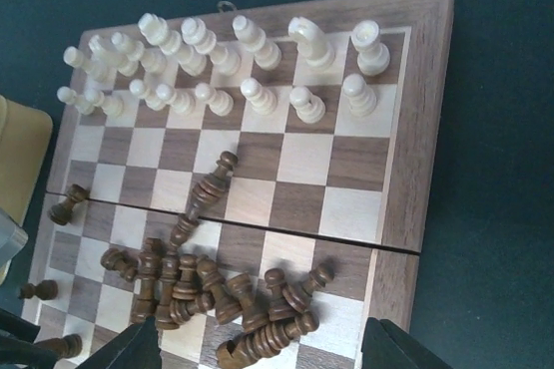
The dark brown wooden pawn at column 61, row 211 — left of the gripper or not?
yes
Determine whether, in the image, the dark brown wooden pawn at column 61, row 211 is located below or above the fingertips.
In the image, the dark brown wooden pawn at column 61, row 211 is above the fingertips.
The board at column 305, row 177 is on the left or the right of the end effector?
Right!
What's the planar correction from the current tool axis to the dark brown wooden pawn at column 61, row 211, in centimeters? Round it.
You'd move 15 cm to the left and 6 cm down.
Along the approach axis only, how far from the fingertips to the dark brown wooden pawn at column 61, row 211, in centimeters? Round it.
Around 19 cm to go.
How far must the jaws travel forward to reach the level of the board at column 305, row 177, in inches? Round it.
The board at column 305, row 177: 5 in.
